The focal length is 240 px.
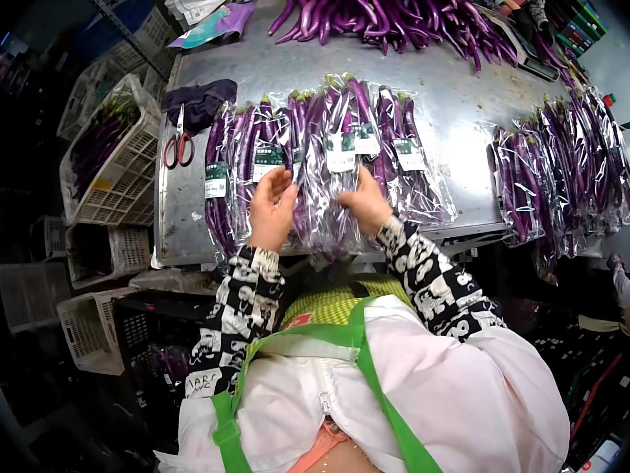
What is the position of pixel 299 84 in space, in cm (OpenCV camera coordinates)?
(-4.4, -40.8, 56.0)

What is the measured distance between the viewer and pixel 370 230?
0.387 meters

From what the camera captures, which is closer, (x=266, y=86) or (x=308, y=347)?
(x=308, y=347)

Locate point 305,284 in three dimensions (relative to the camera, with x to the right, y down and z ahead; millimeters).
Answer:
(-55, 263, 1320)

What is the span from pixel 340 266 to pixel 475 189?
886 millimetres

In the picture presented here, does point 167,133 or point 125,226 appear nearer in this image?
point 167,133

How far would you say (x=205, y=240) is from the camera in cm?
54.0

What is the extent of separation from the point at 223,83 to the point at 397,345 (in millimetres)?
701

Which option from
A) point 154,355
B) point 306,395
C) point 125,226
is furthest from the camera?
point 125,226

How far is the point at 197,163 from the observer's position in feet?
1.828

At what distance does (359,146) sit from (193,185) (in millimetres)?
412

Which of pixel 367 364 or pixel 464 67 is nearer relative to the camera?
pixel 367 364

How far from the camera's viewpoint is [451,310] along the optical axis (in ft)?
1.017

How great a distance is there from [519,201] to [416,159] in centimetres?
35.7

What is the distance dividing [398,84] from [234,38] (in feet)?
1.941

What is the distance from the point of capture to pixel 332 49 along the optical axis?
574 millimetres

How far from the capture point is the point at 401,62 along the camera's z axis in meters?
0.565

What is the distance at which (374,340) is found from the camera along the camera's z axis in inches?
8.73

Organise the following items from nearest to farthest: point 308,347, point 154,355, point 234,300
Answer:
1. point 308,347
2. point 234,300
3. point 154,355

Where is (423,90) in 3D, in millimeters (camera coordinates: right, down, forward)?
(307, -416, 550)

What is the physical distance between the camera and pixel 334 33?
0.558m

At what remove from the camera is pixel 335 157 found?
1.453 feet

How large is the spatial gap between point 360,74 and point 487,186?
469mm
